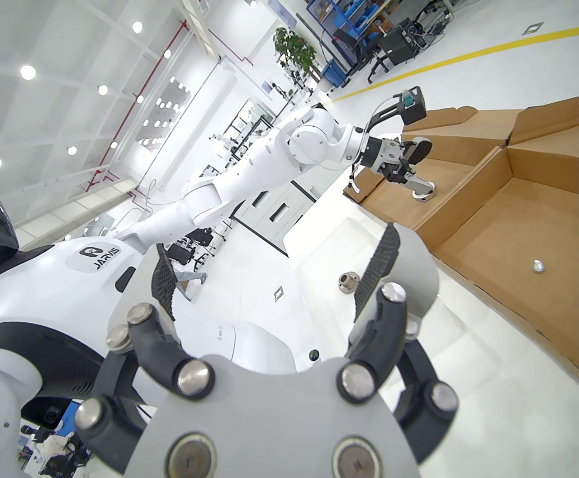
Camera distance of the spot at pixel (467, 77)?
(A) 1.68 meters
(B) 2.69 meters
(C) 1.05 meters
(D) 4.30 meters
(A) 1.68 meters
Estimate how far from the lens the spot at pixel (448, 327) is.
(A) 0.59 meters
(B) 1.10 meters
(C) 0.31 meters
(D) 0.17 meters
(C) 0.31 meters
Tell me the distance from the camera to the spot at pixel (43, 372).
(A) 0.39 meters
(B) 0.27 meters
(B) 0.27 meters
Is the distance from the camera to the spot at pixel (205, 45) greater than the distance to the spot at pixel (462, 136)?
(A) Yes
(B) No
(A) Yes
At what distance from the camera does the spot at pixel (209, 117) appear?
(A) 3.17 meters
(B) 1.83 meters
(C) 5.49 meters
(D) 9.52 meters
(C) 5.49 meters
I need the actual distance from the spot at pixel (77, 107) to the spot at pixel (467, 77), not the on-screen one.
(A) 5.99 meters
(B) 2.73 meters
(A) 5.99 meters
